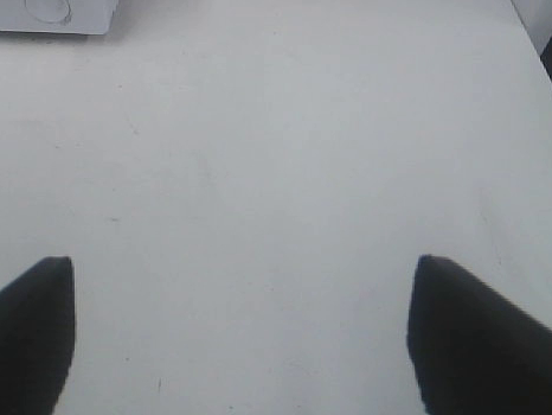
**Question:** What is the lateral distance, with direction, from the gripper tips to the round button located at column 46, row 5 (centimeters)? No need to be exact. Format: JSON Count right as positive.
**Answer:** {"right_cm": -15}

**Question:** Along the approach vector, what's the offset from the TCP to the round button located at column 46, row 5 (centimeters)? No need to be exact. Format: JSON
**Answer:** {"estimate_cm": 40}

